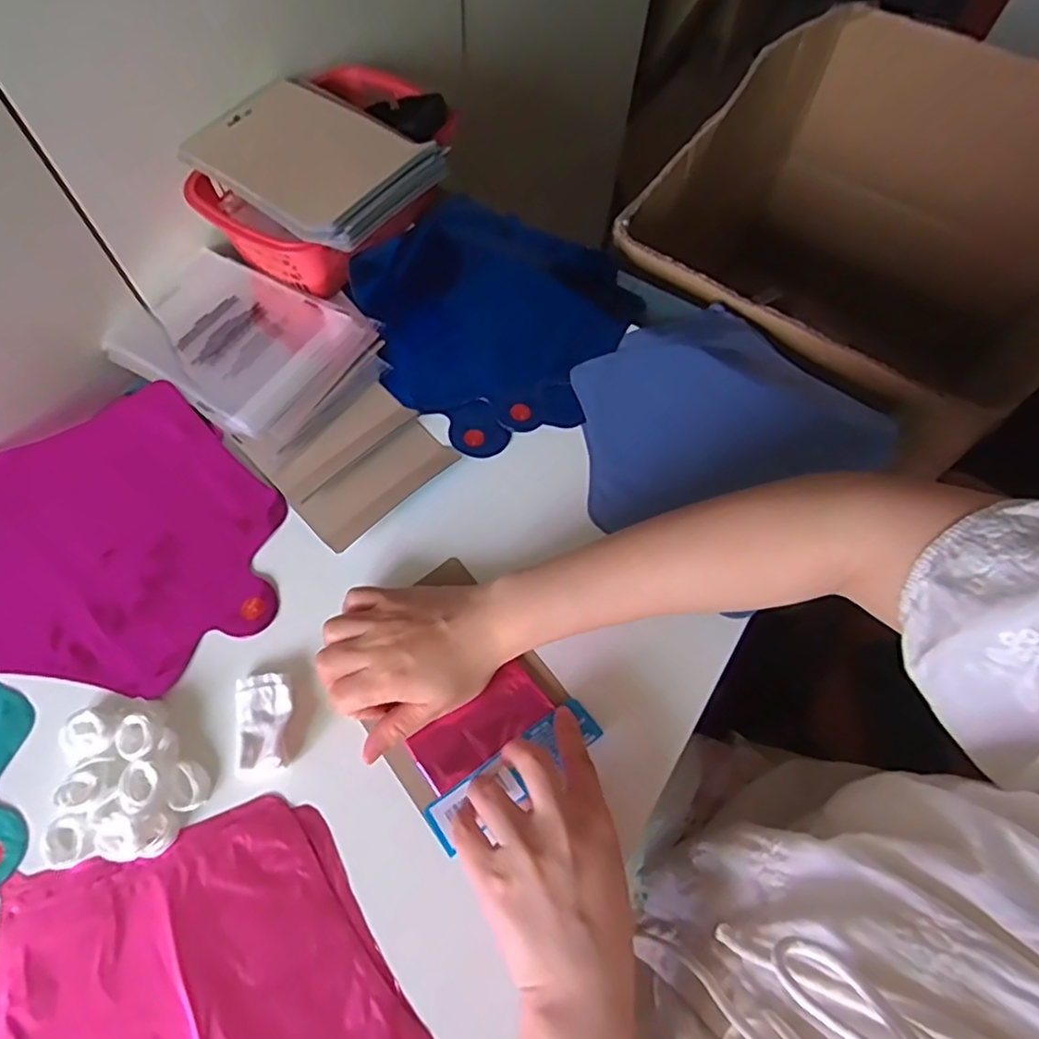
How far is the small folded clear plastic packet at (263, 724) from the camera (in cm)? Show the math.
Endpoints: (263, 673), (265, 775)
Actual size ≈ 6.2 cm
Size in the image = √((265 - 263)² + (775 - 673)²) = 102 px
Focal length ≈ 640 px
Distance from the camera = focal length · actual size / size in the image = 640 · 6.2 / 102 = 38.9 cm
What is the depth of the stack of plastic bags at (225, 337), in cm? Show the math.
Endpoints: (122, 315), (304, 427)
Actual size ≈ 17.3 cm
Size in the image = √((304 - 122)² + (427 - 315)²) = 214 px
Distance from the camera = focal length · actual size / size in the image = 640 · 17.3 / 214 = 51.7 cm
